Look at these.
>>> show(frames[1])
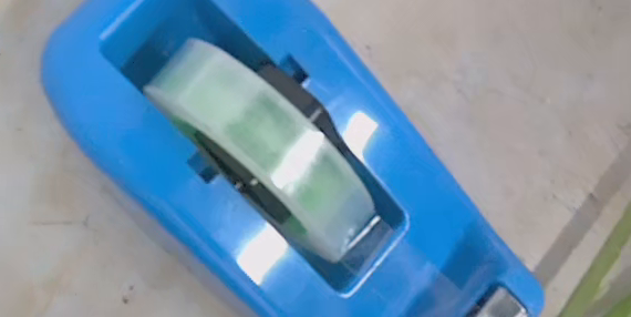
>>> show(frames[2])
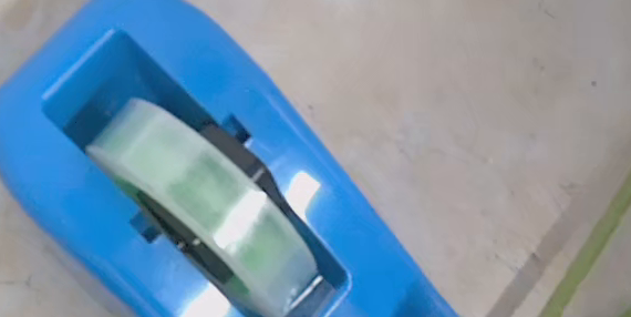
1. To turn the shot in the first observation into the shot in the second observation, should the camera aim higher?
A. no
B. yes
B
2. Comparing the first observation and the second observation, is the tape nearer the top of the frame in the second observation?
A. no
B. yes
A
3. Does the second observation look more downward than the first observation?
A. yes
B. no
B
